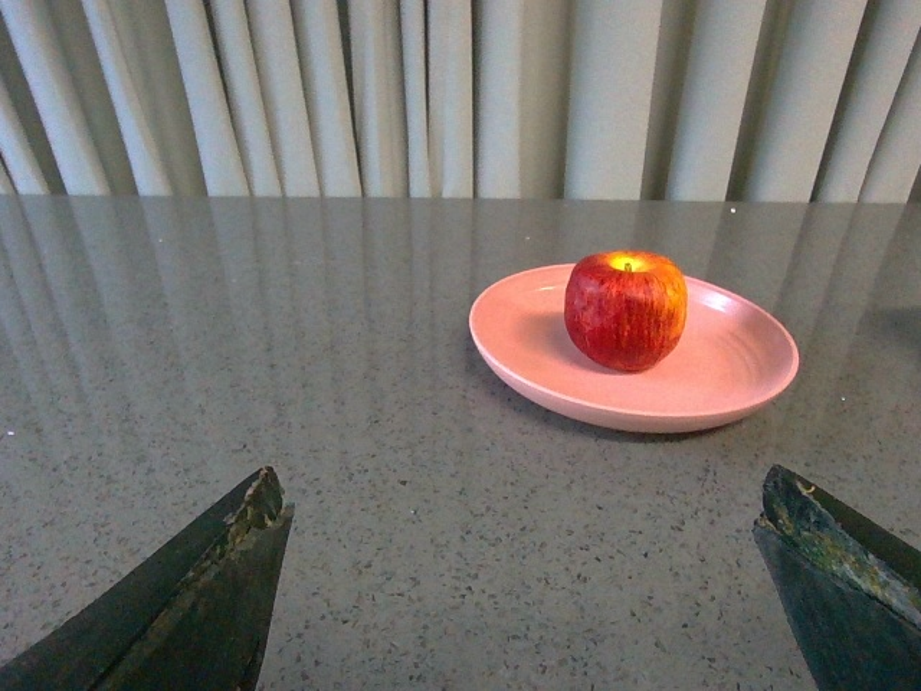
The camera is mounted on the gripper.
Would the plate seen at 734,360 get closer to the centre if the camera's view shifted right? yes
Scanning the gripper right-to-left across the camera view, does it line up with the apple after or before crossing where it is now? before
